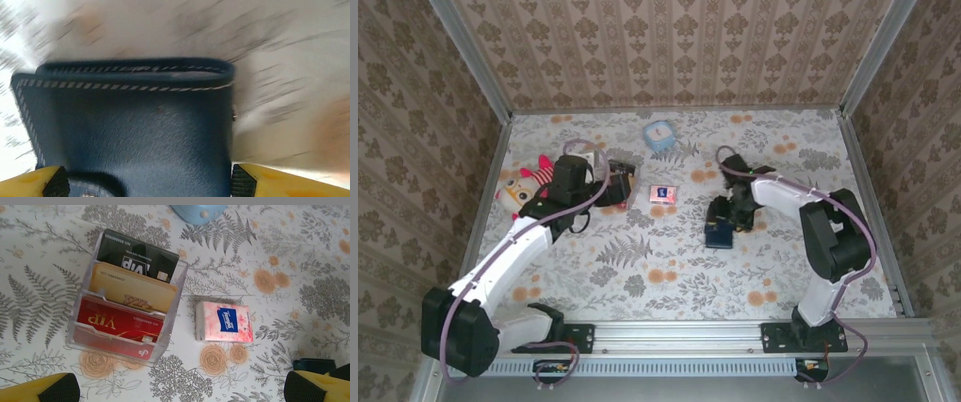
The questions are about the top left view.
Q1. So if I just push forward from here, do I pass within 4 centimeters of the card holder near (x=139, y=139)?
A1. yes

